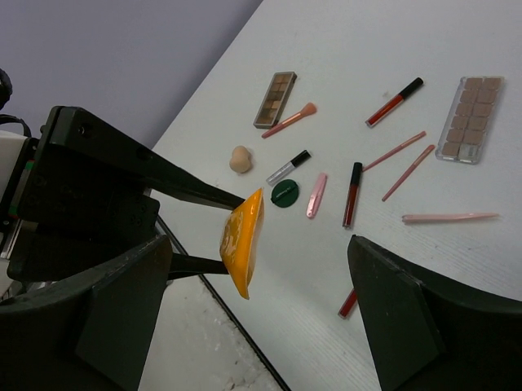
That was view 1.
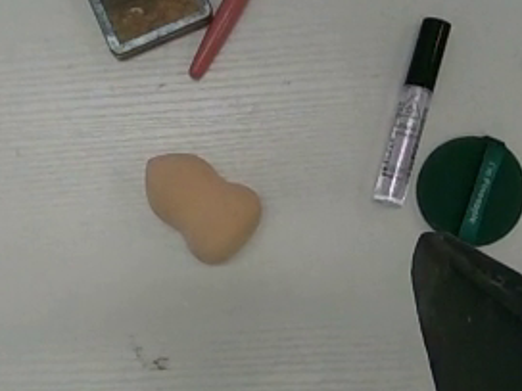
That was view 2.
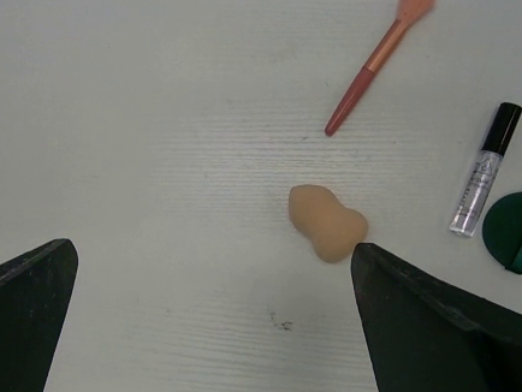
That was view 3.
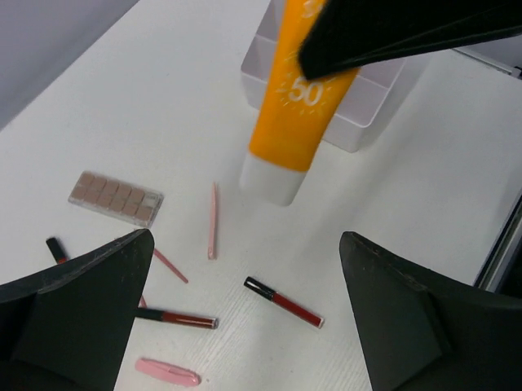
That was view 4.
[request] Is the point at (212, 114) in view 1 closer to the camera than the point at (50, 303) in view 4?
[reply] no
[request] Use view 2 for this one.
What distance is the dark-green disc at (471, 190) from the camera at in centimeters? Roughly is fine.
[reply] 35
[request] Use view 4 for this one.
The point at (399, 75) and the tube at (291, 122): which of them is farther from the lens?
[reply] point at (399, 75)
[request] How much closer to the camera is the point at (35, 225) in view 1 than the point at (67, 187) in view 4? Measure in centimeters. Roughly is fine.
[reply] 31
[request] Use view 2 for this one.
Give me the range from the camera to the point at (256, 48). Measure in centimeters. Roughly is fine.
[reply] 35
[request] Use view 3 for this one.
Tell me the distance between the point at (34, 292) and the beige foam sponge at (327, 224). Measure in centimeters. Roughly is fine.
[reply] 20
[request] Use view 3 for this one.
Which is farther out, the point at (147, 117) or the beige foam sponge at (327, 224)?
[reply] point at (147, 117)
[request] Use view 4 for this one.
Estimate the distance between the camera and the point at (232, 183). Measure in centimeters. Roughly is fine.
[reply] 44
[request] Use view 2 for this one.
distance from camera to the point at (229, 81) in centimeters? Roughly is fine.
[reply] 35
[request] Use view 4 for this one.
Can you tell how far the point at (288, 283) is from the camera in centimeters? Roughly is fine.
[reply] 39
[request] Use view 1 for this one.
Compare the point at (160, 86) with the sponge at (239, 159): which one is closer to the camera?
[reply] sponge at (239, 159)
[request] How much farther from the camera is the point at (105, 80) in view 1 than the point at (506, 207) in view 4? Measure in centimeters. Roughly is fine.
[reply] 33
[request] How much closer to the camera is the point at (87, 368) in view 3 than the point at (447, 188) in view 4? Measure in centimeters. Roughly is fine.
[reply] 8
